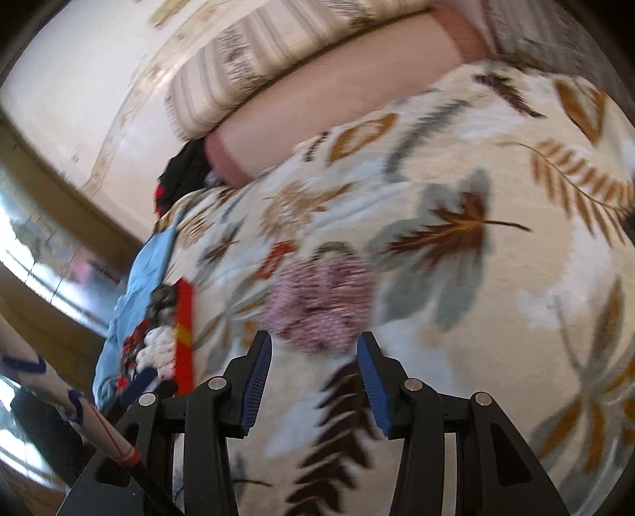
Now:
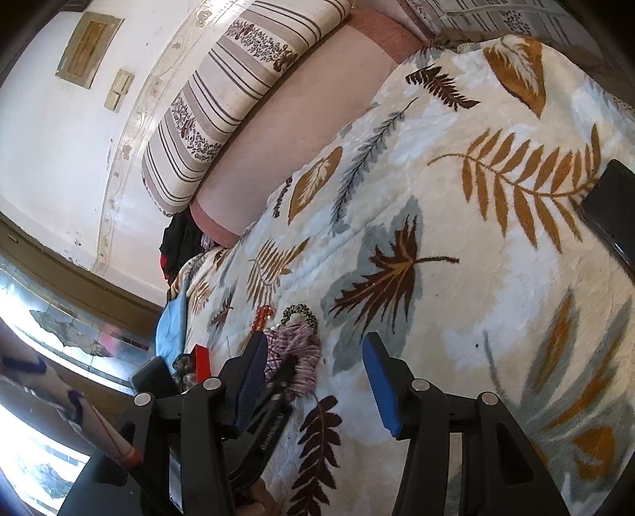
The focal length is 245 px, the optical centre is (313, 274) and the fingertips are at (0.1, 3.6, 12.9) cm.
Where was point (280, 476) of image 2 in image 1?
[280, 449]
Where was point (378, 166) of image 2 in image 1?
[442, 136]
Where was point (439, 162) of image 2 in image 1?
[510, 147]
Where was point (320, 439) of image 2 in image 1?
[355, 404]
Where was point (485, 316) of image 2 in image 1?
[555, 283]
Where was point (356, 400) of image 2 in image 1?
[415, 355]
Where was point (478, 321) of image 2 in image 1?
[550, 286]
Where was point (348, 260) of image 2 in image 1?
[404, 208]
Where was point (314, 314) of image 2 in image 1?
[358, 255]
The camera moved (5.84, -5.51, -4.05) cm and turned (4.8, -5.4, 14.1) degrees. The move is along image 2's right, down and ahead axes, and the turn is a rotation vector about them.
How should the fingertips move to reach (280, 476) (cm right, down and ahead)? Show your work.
In image 1: (280, 449)
Lens distortion: too large to triangulate
Depth ≈ 18.4 cm
Right of the camera ≈ -3.4 cm
Down from the camera ≈ 20.7 cm
Offset = (right, down, depth) - fingertips = (-3.4, 20.7, 18.4) - (0.1, 3.6, 12.9) = (-3.5, 17.1, 5.5) cm
Between the fingers? no
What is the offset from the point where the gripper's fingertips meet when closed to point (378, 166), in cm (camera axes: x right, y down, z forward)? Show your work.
In image 1: (442, 136)
Lens distortion: too large to triangulate
Depth ≈ 28.3 cm
Right of the camera ≈ 8.4 cm
Down from the camera ≈ -13.7 cm
Offset = (right, down, depth) - fingertips = (8.4, -13.7, 28.3) - (0.1, 3.6, 12.9) = (8.3, -17.3, 15.4) cm
Between the fingers? no
